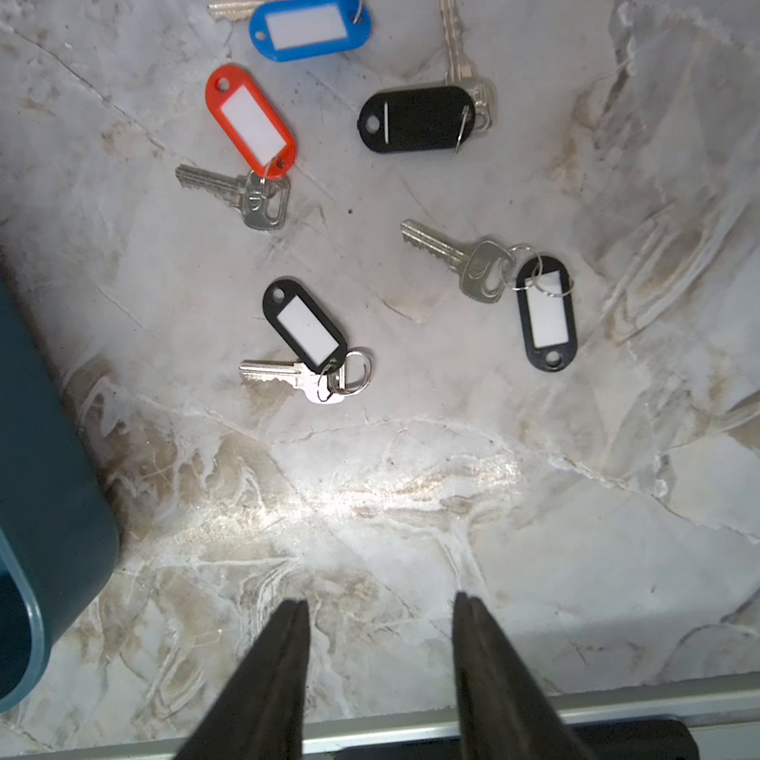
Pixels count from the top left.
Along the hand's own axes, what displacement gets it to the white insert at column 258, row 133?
left 5.6 cm, up 9.4 cm, forward 14.8 cm
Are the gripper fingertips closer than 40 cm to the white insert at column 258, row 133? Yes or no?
yes
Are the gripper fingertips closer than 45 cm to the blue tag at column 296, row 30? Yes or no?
yes
